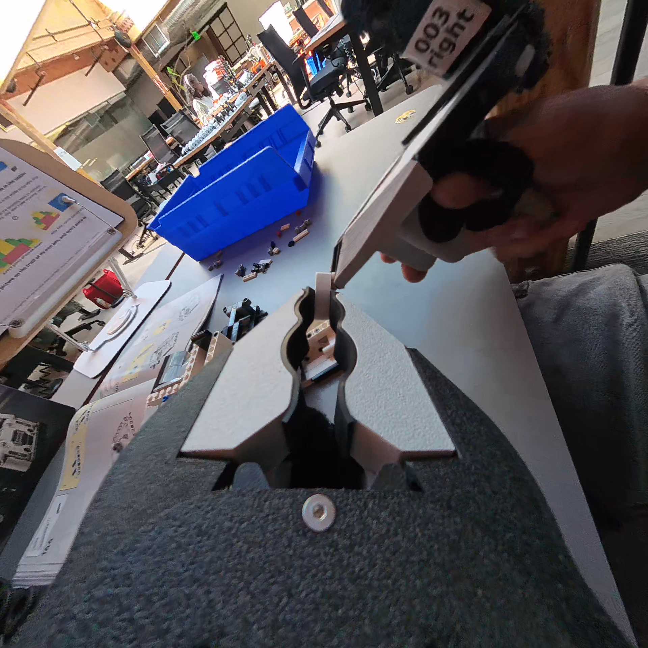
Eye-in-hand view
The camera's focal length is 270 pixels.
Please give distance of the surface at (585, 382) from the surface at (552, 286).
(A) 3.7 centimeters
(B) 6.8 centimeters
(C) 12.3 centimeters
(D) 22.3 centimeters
(C)
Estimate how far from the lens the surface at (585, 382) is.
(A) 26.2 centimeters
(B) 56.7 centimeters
(A)
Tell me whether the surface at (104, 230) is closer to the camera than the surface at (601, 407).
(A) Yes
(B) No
(B)
